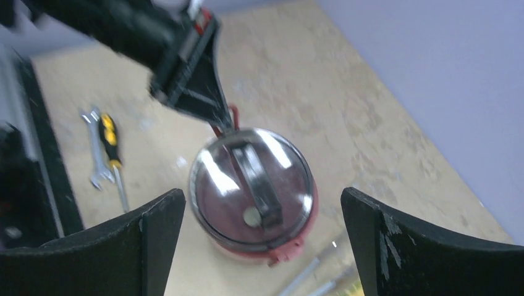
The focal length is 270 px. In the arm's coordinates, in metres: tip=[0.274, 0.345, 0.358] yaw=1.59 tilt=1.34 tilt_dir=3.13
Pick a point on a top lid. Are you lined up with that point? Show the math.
Top lid: pixel (249, 178)
Going straight down, the gripper lands at: (241, 252)
Gap right in the image ≈ 0.003 m
Gap up in the image ≈ 0.072 m
Image right, in the arm's axes = (cos(yaw), sin(yaw)) = (cos(1.59), sin(1.59)) = (-0.019, 1.000)
Image up, in the arm's axes = (-sin(yaw), cos(yaw)) = (-1.000, -0.019)
Move = gap right × image right + gap up × image up = 0.003 × (-0.019, 1.000) + 0.072 × (-1.000, -0.019) = (-0.072, 0.002) m
Goal = tip + move = (0.274, 0.345) + (-0.072, 0.002) = (0.202, 0.347) m
Length of the move = √((-0.072)² + 0.002²) = 0.072 m
Lined up (within 0.02 m)? 0.072 ≥ 0.02, so no
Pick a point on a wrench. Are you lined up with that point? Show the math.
Wrench: pixel (102, 172)
Going straight down, the gripper lands at: (241, 252)
Gap right in the image ≈ -0.236 m
Gap up in the image ≈ 0.149 m
Image right, in the arm's axes = (cos(yaw), sin(yaw)) = (cos(1.59), sin(1.59)) = (-0.019, 1.000)
Image up, in the arm's axes = (-sin(yaw), cos(yaw)) = (-1.000, -0.019)
Move = gap right × image right + gap up × image up = -0.236 × (-0.019, 1.000) + 0.149 × (-1.000, -0.019) = (-0.145, -0.239) m
Goal = tip + move = (0.274, 0.345) + (-0.145, -0.239) = (0.129, 0.106) m
Length of the move = √((-0.145)² + (-0.239)²) = 0.280 m
Lined up (within 0.02 m)? 0.280 ≥ 0.02, so no
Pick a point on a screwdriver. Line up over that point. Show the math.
Screwdriver: pixel (108, 132)
Going straight down, the gripper lands at: (241, 252)
Gap right in the image ≈ -0.237 m
Gap up in the image ≈ 0.216 m
Image right, in the arm's axes = (cos(yaw), sin(yaw)) = (cos(1.59), sin(1.59)) = (-0.019, 1.000)
Image up, in the arm's axes = (-sin(yaw), cos(yaw)) = (-1.000, -0.019)
Move = gap right × image right + gap up × image up = -0.237 × (-0.019, 1.000) + 0.216 × (-1.000, -0.019) = (-0.211, -0.241) m
Goal = tip + move = (0.274, 0.345) + (-0.211, -0.241) = (0.063, 0.104) m
Length of the move = √((-0.211)² + (-0.241)²) = 0.320 m
Already lined up (within 0.02 m)? 0.320 ≥ 0.02, so no
